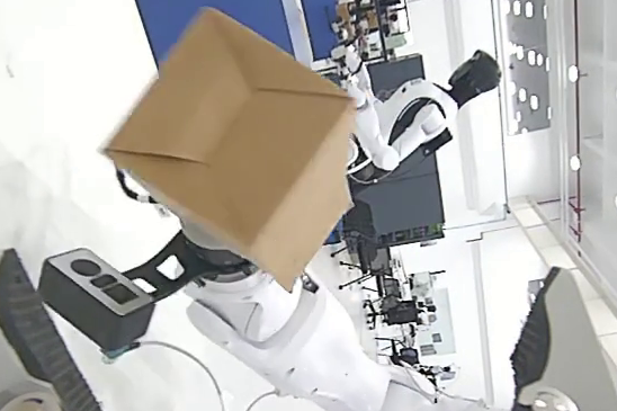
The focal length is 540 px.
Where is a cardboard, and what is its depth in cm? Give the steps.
Pixel: (240, 136)
Opposite edges: (194, 222), (304, 66)
Apparent size = sqrt((304 - 194)^2 + (222 - 66)^2) = 191 px
Real size: about 8.2 cm
Distance = focal length * real size / apparent size = 540 * 8.2 / 191 = 23.2 cm
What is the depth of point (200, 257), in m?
0.39
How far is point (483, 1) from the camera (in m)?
6.75
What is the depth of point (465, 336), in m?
7.02
